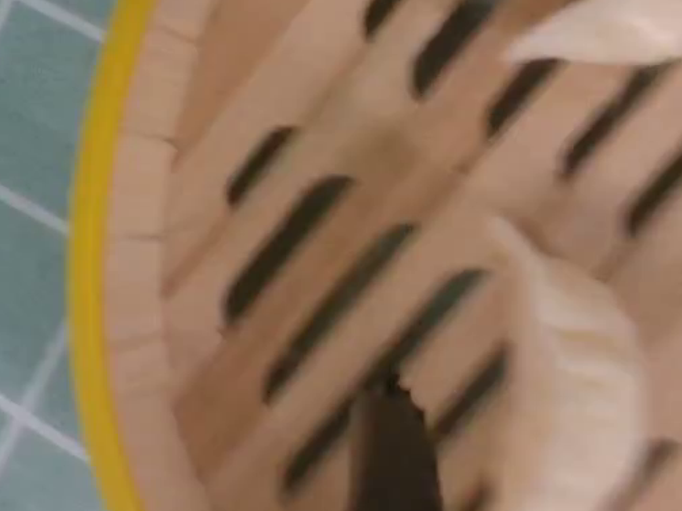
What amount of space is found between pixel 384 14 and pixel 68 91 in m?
0.083

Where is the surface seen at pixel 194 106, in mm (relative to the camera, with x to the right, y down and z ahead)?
(-26, -26, 214)

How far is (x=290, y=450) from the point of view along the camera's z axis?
0.735ft

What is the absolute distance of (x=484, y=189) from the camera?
22.2 cm

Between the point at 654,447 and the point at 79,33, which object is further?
the point at 79,33

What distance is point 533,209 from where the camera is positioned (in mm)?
221

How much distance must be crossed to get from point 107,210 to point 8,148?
8.2 cm

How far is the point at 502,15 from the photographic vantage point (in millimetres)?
220

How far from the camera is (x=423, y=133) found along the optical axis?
222 mm

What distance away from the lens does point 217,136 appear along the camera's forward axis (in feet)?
0.718

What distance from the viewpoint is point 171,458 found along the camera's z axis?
21.4 centimetres

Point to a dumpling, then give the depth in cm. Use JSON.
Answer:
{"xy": [567, 433], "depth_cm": 21.0}

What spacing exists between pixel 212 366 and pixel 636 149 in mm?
83

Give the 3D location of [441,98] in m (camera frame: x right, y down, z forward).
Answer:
(0.018, -0.028, 0.222)

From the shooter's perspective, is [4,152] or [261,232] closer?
[261,232]

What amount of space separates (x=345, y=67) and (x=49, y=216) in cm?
8.4

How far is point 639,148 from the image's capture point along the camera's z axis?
0.217 metres
